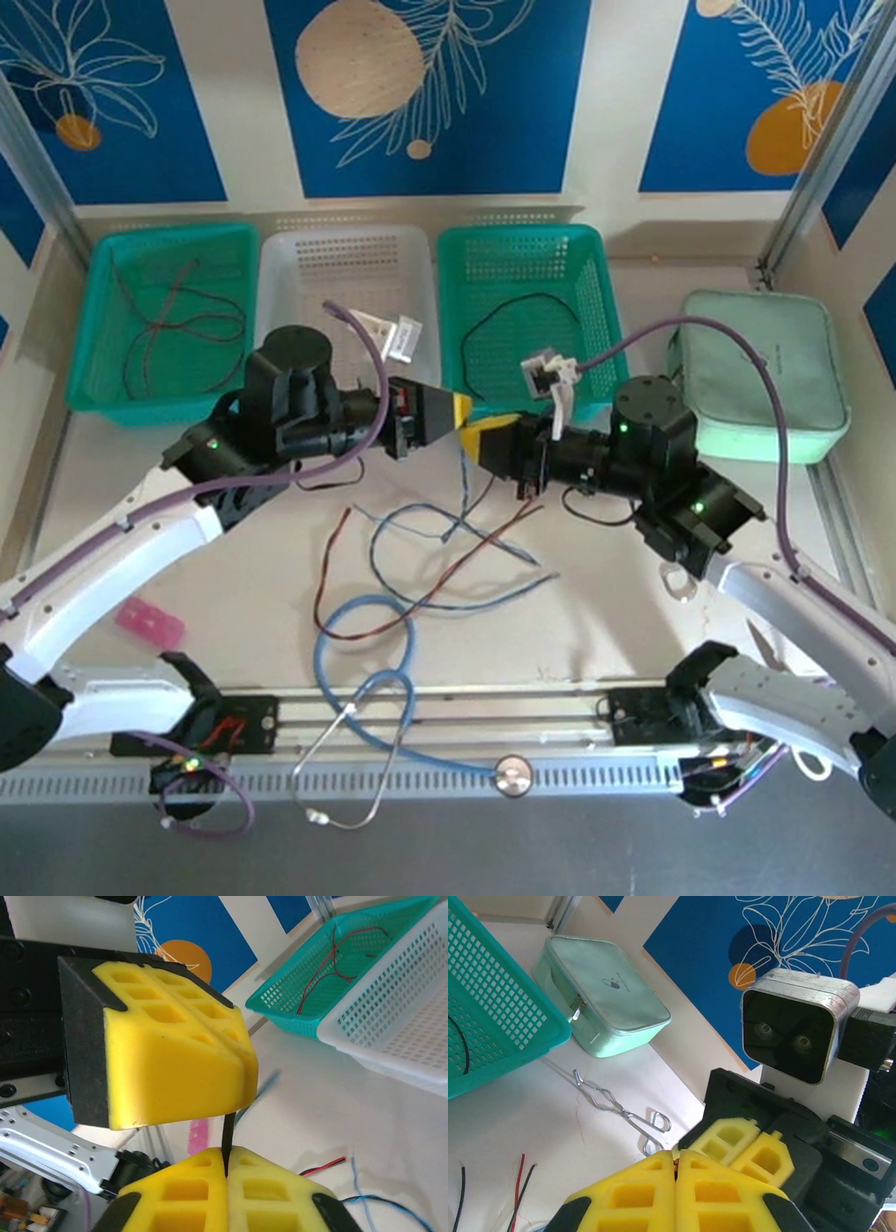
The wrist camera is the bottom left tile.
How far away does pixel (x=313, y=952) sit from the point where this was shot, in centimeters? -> 69.3 centimeters, roughly.
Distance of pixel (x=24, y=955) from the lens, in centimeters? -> Somewhere near 9.1 centimeters.
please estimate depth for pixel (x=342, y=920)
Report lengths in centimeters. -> Around 68.0 centimeters.
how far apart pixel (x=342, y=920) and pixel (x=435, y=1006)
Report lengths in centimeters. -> Close to 35.3 centimeters.
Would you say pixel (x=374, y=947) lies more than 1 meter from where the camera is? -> no
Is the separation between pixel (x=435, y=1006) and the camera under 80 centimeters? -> yes
